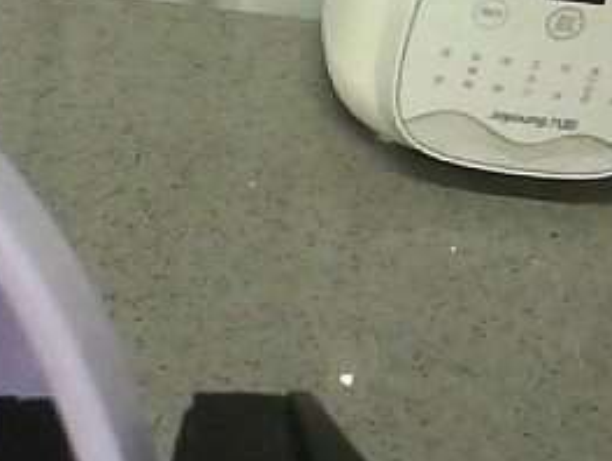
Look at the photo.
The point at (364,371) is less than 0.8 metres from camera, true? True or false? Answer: true
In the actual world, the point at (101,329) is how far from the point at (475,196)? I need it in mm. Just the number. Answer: 581
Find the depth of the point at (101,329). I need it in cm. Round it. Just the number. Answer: 9
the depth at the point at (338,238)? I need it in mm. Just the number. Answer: 613
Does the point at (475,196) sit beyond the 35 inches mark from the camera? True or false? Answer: false
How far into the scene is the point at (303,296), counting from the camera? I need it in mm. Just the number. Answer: 574
